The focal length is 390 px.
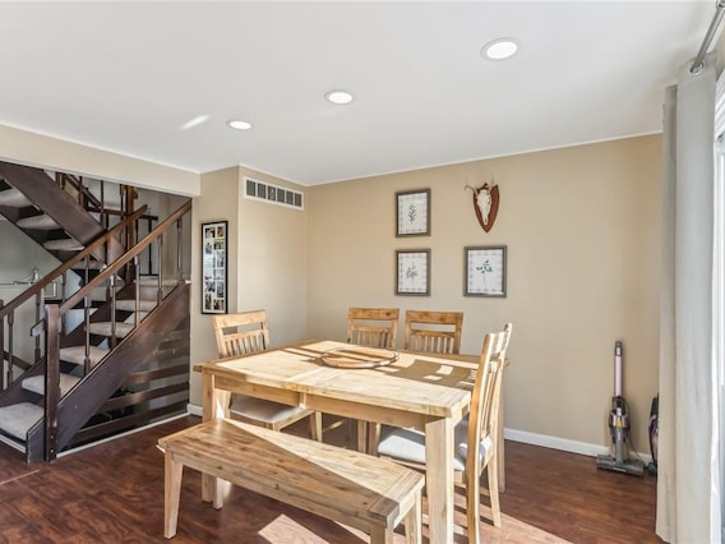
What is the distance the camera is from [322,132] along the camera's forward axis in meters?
2.86

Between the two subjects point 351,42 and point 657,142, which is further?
point 657,142

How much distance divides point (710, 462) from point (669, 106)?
170 cm

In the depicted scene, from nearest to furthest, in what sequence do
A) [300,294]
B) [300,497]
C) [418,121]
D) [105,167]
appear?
[300,497] < [418,121] < [105,167] < [300,294]

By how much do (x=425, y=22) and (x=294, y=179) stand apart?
278 cm

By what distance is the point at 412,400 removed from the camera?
1.72 metres

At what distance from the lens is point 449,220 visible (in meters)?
3.58

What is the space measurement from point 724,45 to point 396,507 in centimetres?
235

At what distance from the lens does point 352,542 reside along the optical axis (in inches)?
79.0

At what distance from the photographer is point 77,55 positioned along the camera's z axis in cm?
190

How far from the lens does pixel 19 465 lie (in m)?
2.89

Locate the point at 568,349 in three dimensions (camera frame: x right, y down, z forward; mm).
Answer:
(1624, 607, 3043)

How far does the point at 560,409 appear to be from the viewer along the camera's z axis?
3.06m

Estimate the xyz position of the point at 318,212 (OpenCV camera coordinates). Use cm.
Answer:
(-48, -66, 439)

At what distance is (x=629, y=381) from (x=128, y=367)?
4.06 metres

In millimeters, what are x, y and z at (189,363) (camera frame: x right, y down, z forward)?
(-1756, 930, 4097)

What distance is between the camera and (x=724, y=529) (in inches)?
76.0

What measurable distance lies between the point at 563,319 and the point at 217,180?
3335 millimetres

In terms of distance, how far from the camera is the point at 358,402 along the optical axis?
186 centimetres

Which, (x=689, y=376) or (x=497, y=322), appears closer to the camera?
(x=689, y=376)

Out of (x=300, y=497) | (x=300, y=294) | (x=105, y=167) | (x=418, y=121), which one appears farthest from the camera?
(x=300, y=294)

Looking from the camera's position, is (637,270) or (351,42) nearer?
(351,42)

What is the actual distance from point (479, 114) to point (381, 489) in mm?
2203
